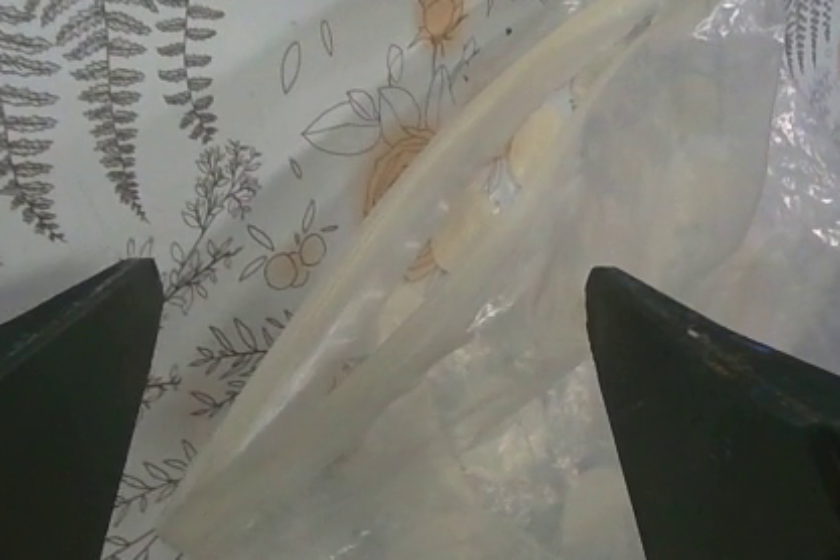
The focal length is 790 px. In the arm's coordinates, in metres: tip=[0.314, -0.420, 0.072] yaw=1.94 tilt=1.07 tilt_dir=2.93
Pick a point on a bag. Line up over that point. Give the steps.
Bag: at (413, 452)
Where the gripper would land: (227, 257)
Gap right in the picture ≈ 0.066 m
Gap up in the picture ≈ -0.064 m
Picture right, in the arm's axes = (cos(yaw), sin(yaw)) = (cos(1.94), sin(1.94)) = (-0.361, 0.933)
Picture up, in the arm's axes = (-sin(yaw), cos(yaw)) = (-0.933, -0.361)
Move = gap right × picture right + gap up × picture up = 0.066 × (-0.361, 0.933) + (-0.064) × (-0.933, -0.361) = (0.036, 0.085) m
Goal = tip + move = (0.314, -0.420) + (0.036, 0.085) = (0.350, -0.335) m
Distance to move = √(0.036² + 0.085²) = 0.092 m
Already lined up (within 0.02 m)? 0.092 ≥ 0.02, so no
